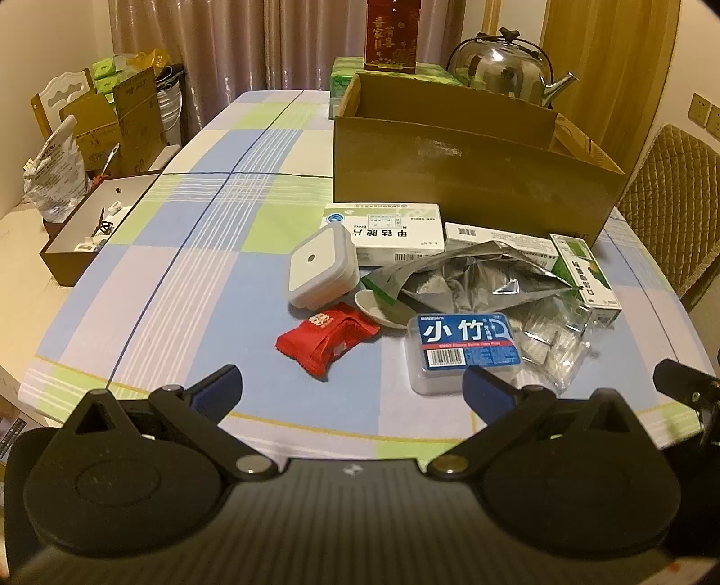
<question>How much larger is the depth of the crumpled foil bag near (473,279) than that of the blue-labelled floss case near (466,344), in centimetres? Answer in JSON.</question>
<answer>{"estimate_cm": 3.7}</answer>
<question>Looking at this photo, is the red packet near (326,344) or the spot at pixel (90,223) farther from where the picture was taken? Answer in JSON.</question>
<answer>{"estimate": "spot at pixel (90,223)"}</answer>
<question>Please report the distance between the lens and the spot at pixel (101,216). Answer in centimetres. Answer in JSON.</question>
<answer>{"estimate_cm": 73.2}</answer>
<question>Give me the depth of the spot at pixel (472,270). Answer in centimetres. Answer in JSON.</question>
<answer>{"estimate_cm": 26.6}</answer>
